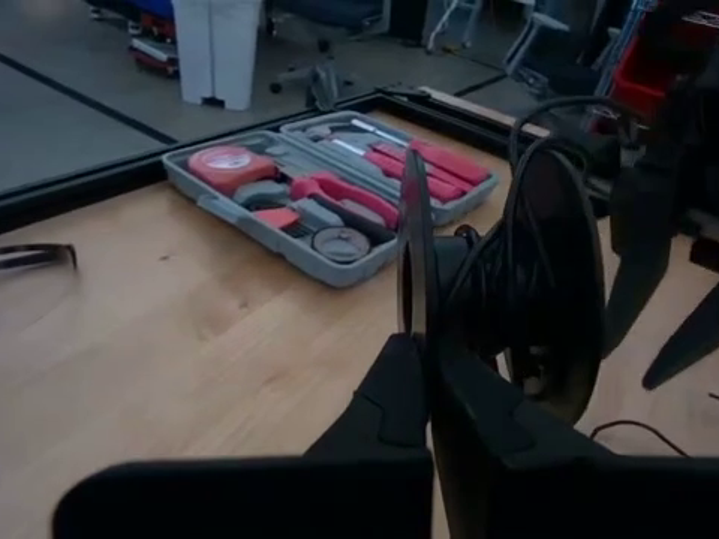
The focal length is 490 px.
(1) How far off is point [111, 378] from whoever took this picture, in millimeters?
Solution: Estimated at 258 millimeters.
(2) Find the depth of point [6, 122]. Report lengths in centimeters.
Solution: Its depth is about 212.5 centimeters.
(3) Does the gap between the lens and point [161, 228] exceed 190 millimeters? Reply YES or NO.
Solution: YES.
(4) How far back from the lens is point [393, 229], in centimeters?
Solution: Looks like 39.2 centimeters.
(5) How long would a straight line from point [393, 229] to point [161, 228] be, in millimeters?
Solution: Just about 177 millimeters.
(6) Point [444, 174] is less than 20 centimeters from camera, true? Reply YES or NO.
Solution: NO.
